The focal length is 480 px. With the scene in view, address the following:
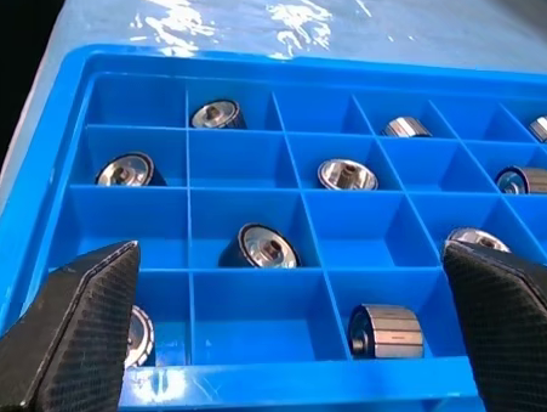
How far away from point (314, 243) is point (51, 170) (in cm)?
11.9

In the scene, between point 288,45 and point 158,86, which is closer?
point 158,86

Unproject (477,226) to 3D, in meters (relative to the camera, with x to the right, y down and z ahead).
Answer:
(0.111, 0.011, 0.272)

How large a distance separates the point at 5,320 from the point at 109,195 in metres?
0.085

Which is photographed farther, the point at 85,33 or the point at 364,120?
the point at 85,33

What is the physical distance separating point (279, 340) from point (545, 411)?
146 mm

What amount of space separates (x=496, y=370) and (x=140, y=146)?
216 mm

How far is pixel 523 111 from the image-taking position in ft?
1.171

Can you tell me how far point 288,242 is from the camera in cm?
22.7

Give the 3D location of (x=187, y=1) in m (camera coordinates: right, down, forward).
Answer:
(-0.096, -0.228, 0.528)

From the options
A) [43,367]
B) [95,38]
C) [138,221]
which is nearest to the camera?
[43,367]

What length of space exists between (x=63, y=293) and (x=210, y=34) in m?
0.436

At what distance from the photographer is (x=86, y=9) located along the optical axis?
477 millimetres

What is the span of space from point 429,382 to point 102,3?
1.614ft

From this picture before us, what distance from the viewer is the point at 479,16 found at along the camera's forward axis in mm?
636

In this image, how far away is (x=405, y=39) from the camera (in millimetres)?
530

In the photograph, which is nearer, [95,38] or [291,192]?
[291,192]

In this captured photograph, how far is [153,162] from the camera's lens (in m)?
0.266

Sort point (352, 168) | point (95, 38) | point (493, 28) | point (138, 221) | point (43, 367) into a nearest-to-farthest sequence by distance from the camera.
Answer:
point (43, 367) → point (138, 221) → point (352, 168) → point (95, 38) → point (493, 28)

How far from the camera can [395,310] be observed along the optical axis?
197 mm

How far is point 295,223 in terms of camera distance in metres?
0.242

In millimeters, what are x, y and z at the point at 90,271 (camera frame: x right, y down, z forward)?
(-31, 11, 79)

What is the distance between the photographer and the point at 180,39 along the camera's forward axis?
17.75 inches
